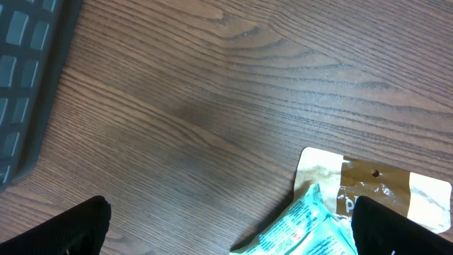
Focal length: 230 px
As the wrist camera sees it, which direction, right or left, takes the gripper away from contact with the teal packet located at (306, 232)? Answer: left
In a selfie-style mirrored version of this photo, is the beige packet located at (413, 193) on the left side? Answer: yes
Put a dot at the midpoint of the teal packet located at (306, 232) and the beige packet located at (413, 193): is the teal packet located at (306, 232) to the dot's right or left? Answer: left
